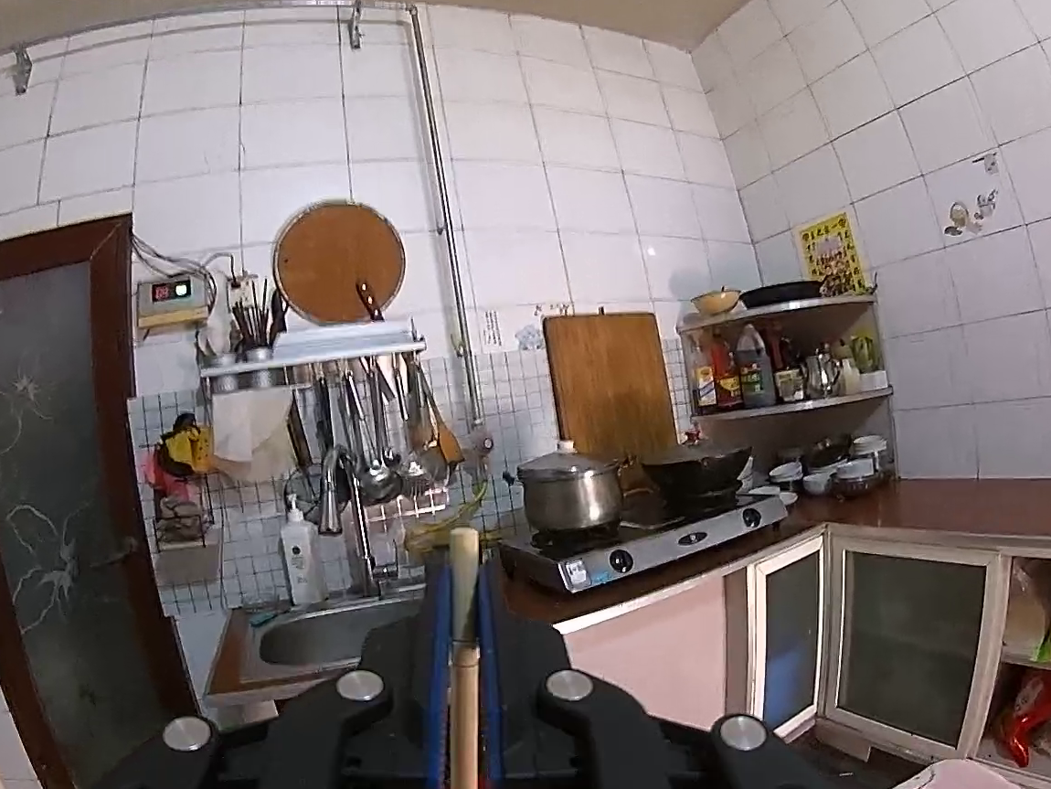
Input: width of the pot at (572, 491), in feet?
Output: 0.7 ft.
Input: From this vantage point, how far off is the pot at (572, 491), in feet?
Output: 4.1 ft.
